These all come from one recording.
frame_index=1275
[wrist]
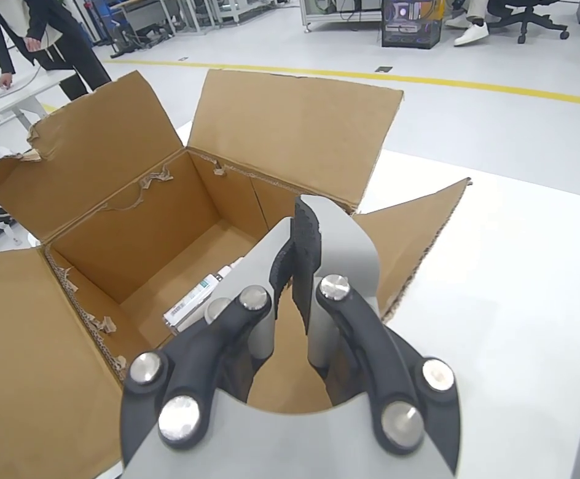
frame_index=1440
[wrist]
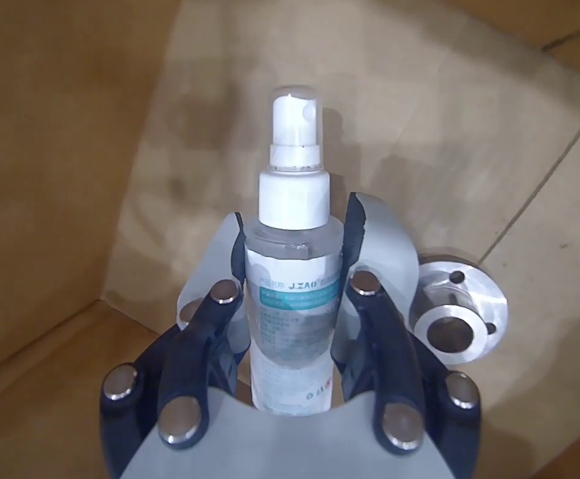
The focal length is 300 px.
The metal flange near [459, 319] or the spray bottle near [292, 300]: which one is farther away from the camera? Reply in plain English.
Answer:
Of the two, the metal flange near [459, 319] and the spray bottle near [292, 300], the farther is the metal flange.
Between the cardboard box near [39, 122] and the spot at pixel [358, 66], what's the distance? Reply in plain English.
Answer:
The cardboard box near [39, 122] and the spot at pixel [358, 66] sit about 11.7 cm from each other.
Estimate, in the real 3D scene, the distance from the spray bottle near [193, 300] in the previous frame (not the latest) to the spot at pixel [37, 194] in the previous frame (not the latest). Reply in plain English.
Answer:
As the crow flies, the spray bottle near [193, 300] in the previous frame (not the latest) to the spot at pixel [37, 194] in the previous frame (not the latest) is 22.3 cm.
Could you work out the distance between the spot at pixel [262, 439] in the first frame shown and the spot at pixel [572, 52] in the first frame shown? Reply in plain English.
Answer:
The actual distance between the spot at pixel [262, 439] in the first frame shown and the spot at pixel [572, 52] in the first frame shown is close to 306.9 cm.
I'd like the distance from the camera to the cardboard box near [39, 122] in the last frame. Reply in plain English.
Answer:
The estimated depth of the cardboard box near [39, 122] in the last frame from the camera is 9.5 cm.
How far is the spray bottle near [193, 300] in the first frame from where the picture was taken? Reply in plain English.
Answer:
The distance between the lens and the spray bottle near [193, 300] in the first frame is 40.4 cm.
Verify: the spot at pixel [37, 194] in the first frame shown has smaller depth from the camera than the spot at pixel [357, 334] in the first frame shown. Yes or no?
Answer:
no
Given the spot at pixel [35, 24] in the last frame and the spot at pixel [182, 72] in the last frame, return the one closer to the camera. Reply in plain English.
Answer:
When the spot at pixel [35, 24] in the last frame and the spot at pixel [182, 72] in the last frame are compared by distance to the camera, the closer is the spot at pixel [35, 24] in the last frame.
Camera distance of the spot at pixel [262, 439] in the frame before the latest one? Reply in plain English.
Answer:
Along the camera's viewing axis, the spot at pixel [262, 439] in the frame before the latest one is 5.8 cm out.
